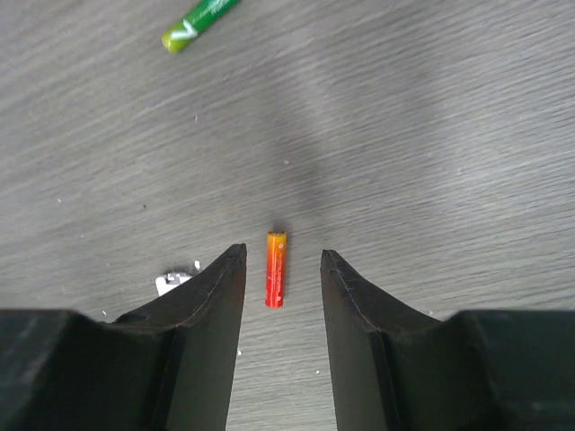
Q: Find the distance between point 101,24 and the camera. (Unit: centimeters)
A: The camera is separated from point 101,24 by 18.1 cm.
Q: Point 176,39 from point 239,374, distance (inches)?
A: From point 176,39 to point 239,374 it is 7.6 in.
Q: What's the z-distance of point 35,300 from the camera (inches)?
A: The depth of point 35,300 is 9.4 in.
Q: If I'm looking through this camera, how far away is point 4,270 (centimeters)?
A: Looking through the camera, point 4,270 is about 23.8 cm away.
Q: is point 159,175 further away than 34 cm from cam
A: No.
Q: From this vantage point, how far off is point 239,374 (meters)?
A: Point 239,374 is at a depth of 0.222 m.
